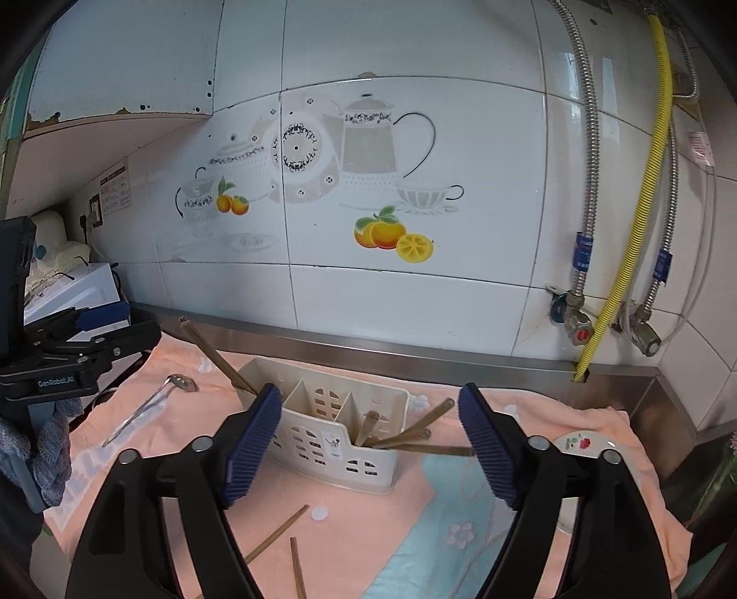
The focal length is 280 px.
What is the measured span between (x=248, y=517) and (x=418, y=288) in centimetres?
37.1

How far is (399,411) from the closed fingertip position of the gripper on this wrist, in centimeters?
17.1

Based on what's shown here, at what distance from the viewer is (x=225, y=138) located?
31.8 centimetres

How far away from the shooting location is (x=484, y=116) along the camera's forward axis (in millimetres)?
241

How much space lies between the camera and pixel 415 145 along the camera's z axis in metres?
0.279

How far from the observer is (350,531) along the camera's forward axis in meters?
0.260

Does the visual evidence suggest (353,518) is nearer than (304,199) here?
Yes

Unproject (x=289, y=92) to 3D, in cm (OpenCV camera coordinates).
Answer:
(-10.0, -28.4, 27.3)

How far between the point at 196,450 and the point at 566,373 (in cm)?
43.7

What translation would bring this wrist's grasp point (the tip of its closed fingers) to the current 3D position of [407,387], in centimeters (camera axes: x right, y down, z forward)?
(5.7, 7.1, 27.2)

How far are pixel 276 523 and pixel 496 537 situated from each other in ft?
0.874

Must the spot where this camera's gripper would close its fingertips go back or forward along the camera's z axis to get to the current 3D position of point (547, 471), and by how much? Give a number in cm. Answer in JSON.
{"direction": "back", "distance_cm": 7.0}

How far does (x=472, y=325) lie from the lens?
0.367 metres

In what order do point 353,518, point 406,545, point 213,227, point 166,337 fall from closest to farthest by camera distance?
point 406,545 < point 353,518 < point 213,227 < point 166,337

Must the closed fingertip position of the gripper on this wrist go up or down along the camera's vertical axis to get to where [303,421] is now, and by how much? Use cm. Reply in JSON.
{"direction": "down", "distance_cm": 7.1}

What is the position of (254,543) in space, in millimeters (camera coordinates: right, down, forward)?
(-134, 272, 231)

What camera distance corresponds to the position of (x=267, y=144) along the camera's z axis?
314mm

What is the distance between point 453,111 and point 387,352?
32.4cm

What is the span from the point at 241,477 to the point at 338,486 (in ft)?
0.979

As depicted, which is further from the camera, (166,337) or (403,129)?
(166,337)

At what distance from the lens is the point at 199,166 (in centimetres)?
34.7

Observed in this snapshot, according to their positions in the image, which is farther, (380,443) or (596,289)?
(596,289)

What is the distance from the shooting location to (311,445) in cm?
28.3

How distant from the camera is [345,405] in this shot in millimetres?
303

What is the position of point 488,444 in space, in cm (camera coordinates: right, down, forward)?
(4.2, 4.5, 8.4)

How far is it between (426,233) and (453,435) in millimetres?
290

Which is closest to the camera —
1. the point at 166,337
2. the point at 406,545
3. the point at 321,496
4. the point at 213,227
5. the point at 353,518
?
the point at 406,545
